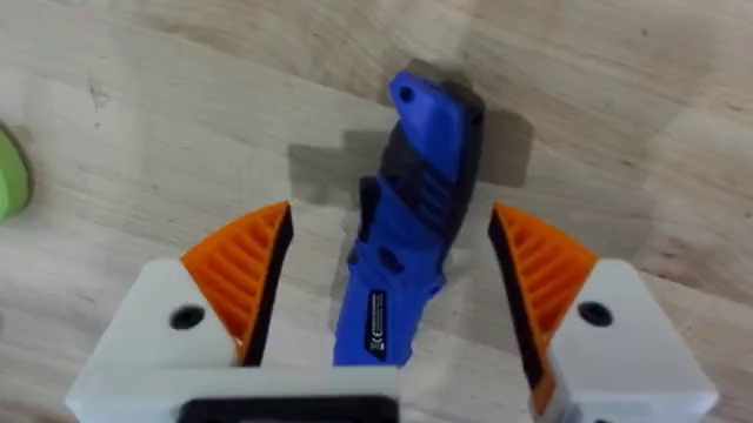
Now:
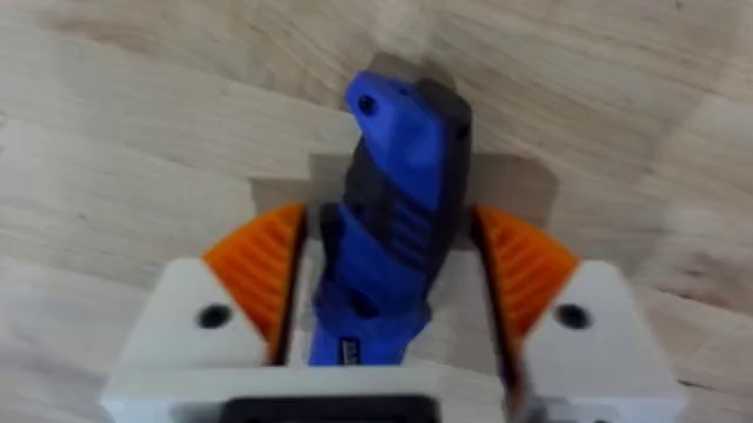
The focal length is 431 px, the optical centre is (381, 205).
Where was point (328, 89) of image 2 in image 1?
[372, 86]
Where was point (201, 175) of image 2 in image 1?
[261, 154]
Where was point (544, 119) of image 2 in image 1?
[542, 117]
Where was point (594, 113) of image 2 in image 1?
[583, 113]
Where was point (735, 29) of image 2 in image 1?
[691, 51]
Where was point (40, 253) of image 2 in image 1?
[114, 218]
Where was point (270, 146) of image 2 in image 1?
[320, 131]
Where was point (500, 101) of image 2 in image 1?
[508, 101]
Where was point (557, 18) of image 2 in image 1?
[553, 37]
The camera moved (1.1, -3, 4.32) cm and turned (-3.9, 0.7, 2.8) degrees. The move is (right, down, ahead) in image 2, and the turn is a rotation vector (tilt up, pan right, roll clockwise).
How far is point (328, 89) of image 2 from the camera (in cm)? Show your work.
Match in image 1: (372, 86)
Lens distortion: small
Without the rotation = (372, 86) rotated by (3.9, -0.7, -2.8) degrees = (360, 54)
Shift in y = 54 - 89 = -35 px
Pixels from centre = 54 - 205 = -151 px
Depth = (focal length × move down - pixels from centre × move ahead) / shift = (431 × (-3) - (-151) × 4.32) / (-35) = (-1293 - (-652.32)) / (-35) = -640.68 / (-35) = 18.3 cm
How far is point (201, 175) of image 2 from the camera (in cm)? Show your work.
Match in image 1: (261, 154)
Lens distortion: small
Without the rotation = (261, 154) rotated by (3.9, -0.7, -2.8) degrees = (251, 130)
Shift in x = 251 - 201 = 50 px
Pixels from centre = 251 - 381 = -130 px
Depth = (focal length × move right - pixels from centre × move ahead) / shift = (431 × 1.1 - (-130) × 4.32) / 50 = (474.1 - (-561.6)) / 50 = 1035.7 / 50 = 20.7 cm
